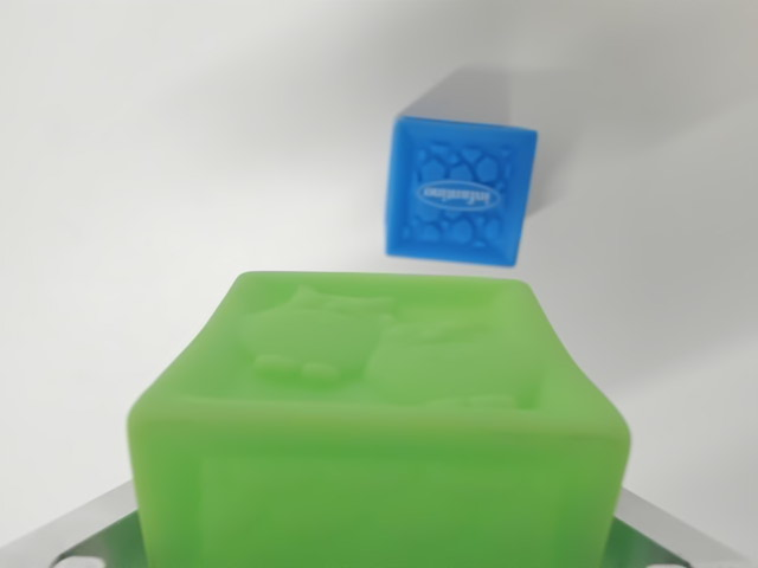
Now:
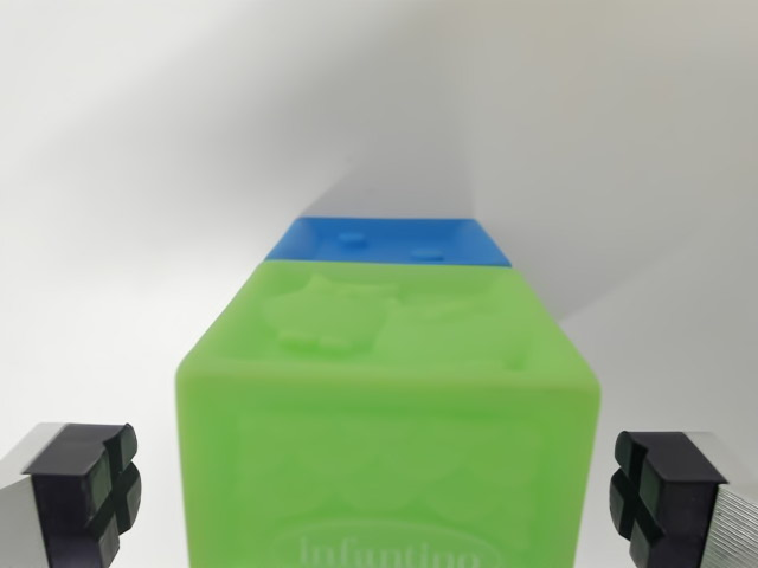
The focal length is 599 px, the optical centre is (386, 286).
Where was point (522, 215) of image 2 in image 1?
[539, 127]
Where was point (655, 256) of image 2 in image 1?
[620, 161]
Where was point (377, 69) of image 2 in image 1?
[458, 24]
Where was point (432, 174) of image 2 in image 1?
[485, 95]
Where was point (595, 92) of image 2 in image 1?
[590, 51]
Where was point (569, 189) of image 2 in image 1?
[569, 112]
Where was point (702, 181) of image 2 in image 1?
[652, 114]
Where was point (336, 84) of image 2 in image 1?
[432, 31]
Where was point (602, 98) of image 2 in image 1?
[594, 55]
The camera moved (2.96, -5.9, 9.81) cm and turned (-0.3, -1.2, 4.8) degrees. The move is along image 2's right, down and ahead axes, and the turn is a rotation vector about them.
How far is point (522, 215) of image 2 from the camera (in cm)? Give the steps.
Match in image 1: (539, 127)
Lens distortion: small
With the camera's turn undone = (539, 127) rotated by (0.3, 1.2, -4.8) degrees = (539, 110)
Disparity in y = 110 - 215 = -105 px
Pixels from centre = 110 - 286 = -176 px
Depth = (focal length * move down - pixels from centre * move ahead) / disparity = (599 * (-5.9) - (-176) * 9.81) / (-105) = (-3534.1 - (-1726.56)) / (-105) = -1807.54 / (-105) = 17.2 cm
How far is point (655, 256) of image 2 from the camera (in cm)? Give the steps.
Match in image 1: (620, 161)
Lens distortion: small
With the camera's turn undone = (620, 161) rotated by (0.3, 1.2, -4.8) degrees = (623, 137)
Disparity in y = 137 - 256 = -119 px
Pixels from centre = 137 - 286 = -149 px
Depth = (focal length * move down - pixels from centre * move ahead) / disparity = (599 * (-5.9) - (-149) * 9.81) / (-119) = (-3534.1 - (-1461.69)) / (-119) = -2072.41 / (-119) = 17.4 cm
